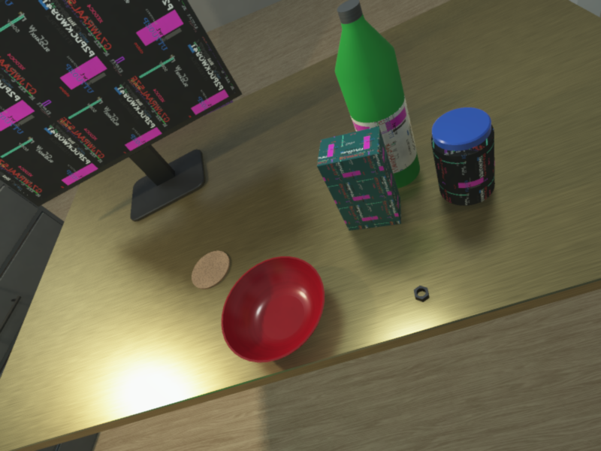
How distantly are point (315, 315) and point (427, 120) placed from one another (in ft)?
1.505

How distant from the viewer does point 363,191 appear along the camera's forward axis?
1.894 feet

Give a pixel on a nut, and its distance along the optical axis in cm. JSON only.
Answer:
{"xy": [421, 289], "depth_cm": 54.2}

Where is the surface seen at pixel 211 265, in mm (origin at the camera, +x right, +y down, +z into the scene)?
(-176, 80, 742)

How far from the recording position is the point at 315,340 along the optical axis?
1.852 ft

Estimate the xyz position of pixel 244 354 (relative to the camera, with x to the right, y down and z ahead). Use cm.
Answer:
(-8.2, 19.0, 55.1)

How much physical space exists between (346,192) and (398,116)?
0.458 ft

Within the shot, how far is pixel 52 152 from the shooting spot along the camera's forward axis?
0.851 metres

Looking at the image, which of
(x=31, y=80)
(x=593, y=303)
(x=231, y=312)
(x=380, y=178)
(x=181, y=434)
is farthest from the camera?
(x=181, y=434)

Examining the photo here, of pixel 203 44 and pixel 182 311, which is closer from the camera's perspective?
pixel 182 311

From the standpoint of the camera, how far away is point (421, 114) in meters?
0.774

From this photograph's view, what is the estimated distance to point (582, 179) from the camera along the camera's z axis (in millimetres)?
553

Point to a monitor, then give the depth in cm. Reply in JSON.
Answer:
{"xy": [104, 95], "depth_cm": 79.5}

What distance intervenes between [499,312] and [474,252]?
0.093 m

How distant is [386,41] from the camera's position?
0.518 m

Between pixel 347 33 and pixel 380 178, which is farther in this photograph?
pixel 380 178

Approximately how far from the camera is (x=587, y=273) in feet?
1.560

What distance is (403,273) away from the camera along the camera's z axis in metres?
0.574

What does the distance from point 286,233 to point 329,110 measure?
36.3 centimetres

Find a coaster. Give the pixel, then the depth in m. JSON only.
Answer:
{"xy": [210, 270], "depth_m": 0.735}

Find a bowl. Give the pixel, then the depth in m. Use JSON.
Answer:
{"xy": [273, 309], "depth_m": 0.623}
